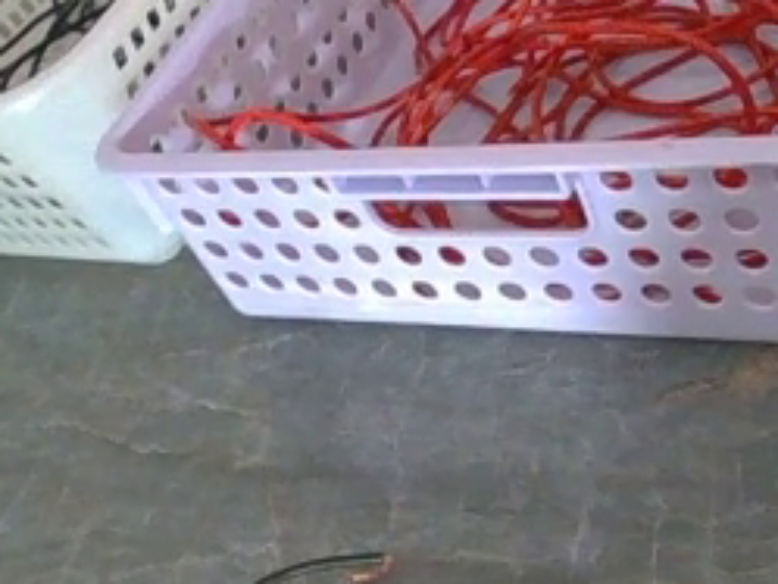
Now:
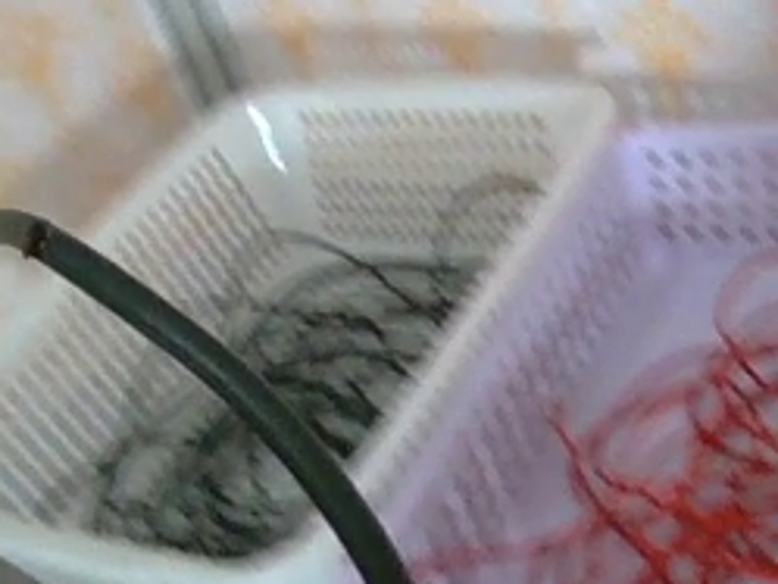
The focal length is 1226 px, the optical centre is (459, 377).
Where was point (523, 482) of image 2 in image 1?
[357, 57]
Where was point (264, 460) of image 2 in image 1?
hidden
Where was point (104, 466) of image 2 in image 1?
out of view
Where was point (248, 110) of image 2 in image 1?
out of view
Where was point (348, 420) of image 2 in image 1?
hidden
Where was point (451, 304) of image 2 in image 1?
out of view
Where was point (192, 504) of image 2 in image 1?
hidden
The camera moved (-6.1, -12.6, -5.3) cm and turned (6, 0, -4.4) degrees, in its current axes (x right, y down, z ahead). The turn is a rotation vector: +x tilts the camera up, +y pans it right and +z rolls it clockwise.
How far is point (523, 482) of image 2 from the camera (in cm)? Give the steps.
In image 1: (357, 57)
Lens distortion: small
Corrected for the turn = (357, 57) rotated by (-6, 0, 4.4) degrees = (379, 184)
Disparity in y = 184 - 482 = -298 px
Pixels from centre = 184 - 377 = -193 px
Depth = (focal length × move down - pixels from centre × move ahead) / disparity = (1226 × (-12.6) - (-193) × (-5.3)) / (-298) = (-15447.6 - 1022.9) / (-298) = -16470.5 / (-298) = 55.3 cm
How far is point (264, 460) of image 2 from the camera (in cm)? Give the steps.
In image 1: hidden, so can't triangulate
Estimated depth ≈ 63.1 cm
